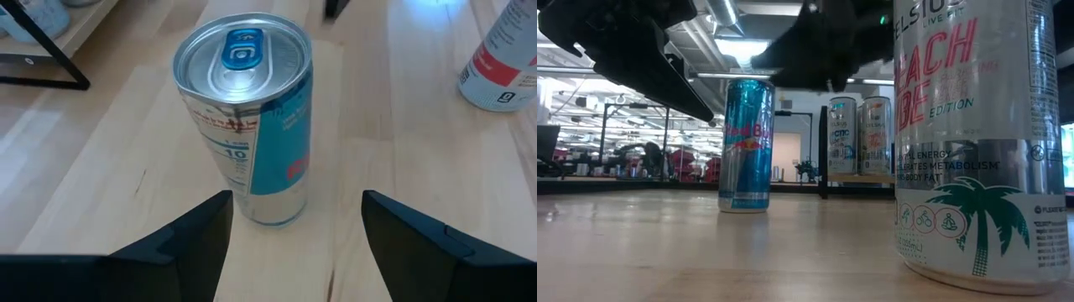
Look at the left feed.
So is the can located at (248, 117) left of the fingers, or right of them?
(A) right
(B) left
B
